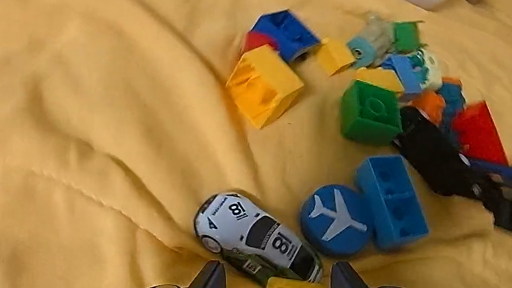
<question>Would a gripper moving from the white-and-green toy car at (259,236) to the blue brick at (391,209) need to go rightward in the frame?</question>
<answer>Yes</answer>
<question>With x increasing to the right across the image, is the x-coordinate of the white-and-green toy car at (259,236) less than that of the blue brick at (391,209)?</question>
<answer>Yes</answer>
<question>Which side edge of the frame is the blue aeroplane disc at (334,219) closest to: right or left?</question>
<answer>Right</answer>
